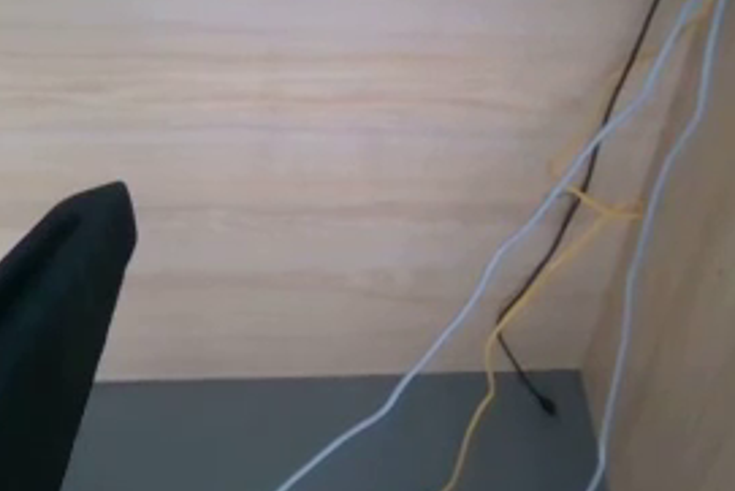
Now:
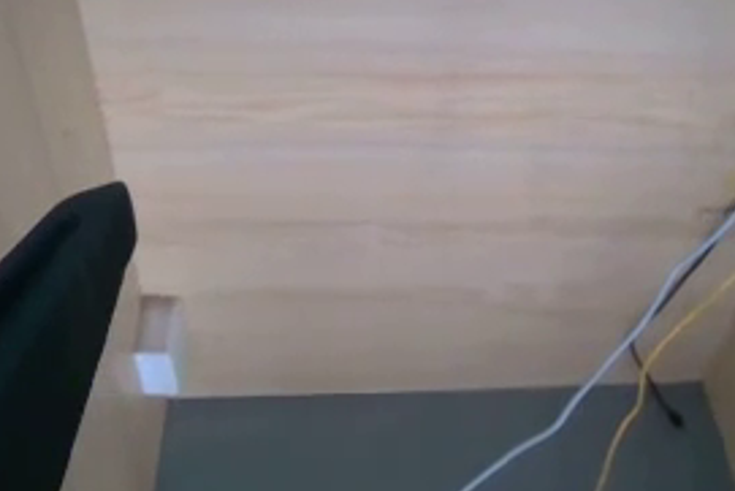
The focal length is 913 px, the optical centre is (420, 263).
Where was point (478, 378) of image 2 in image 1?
[351, 363]
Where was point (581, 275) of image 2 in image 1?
[437, 259]
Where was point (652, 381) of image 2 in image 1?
[520, 368]
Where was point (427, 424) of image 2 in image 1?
[296, 408]
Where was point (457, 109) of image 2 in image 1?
[280, 90]
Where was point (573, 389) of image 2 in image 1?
[448, 376]
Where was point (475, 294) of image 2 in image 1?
[332, 277]
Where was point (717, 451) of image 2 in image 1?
[586, 440]
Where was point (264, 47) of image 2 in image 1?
[75, 26]
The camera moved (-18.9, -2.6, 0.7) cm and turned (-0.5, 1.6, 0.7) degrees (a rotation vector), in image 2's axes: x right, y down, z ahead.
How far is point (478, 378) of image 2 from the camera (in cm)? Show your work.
Same point in image 1: (351, 363)
Lens distortion: small
Corrected for the turn = (351, 363) rotated by (0.5, -1.6, -0.7) degrees = (327, 356)
Disparity in x = 327 - 478 = -151 px
Pixels from centre = 327 - 420 = -93 px
Depth = (focal length · move right - pixels from centre · move ahead) / disparity = (913 · (-18.9) - (-93) · 0.7) / (-151) = (-17255.7 - (-65.1)) / (-151) = -17190.6 / (-151) = 113.8 cm
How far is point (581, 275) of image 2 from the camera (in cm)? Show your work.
Same point in image 1: (437, 259)
Lens distortion: small
Corrected for the turn = (437, 259) rotated by (0.5, -1.6, -0.7) degrees = (411, 251)
Disparity in x = 411 - 581 = -170 px
Pixels from centre = 411 - 420 = -9 px
Depth = (focal length · move right - pixels from centre · move ahead) / disparity = (913 · (-18.9) - (-9) · 0.7) / (-170) = (-17255.7 - (-6.3)) / (-170) = -17249.4 / (-170) = 101.5 cm
